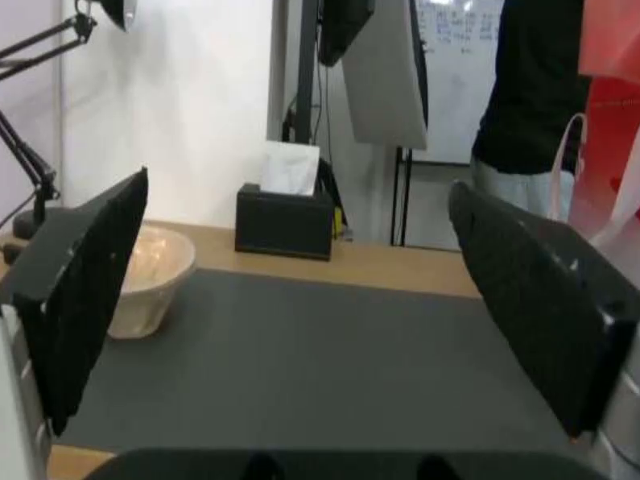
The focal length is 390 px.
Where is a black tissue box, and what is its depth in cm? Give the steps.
Position in the image: (279, 224)
Endpoints: (236, 216), (332, 226)
Size in pixels = √((332 - 236)² + (226 - 216)²) = 97 px
True size ≈ 19.5 cm
Distance = focal length × true size / size in pixels = 390 × 19.5 / 97 = 78.4 cm
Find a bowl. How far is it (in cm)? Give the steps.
Position in the image: (161, 264)
Endpoints: (136, 337), (173, 231)
Size in pixels = √((173 - 136)² + (337 - 231)²) = 112 px
True size ≈ 16.0 cm
Distance = focal length × true size / size in pixels = 390 × 16.0 / 112 = 55.7 cm
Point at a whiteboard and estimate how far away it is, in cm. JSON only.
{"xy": [459, 17], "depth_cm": 258.4}
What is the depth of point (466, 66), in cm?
261.7
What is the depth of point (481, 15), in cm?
257.0
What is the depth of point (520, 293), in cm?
9.9
